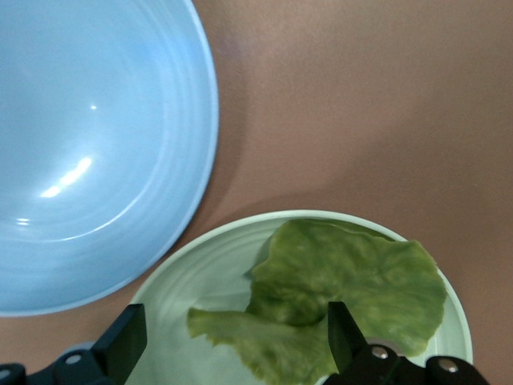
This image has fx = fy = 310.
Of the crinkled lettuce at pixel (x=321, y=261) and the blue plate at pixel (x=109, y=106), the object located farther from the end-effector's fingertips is the blue plate.
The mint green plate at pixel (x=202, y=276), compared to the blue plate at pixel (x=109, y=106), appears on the right side in the image.
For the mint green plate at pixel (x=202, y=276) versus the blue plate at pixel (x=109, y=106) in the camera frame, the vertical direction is down.
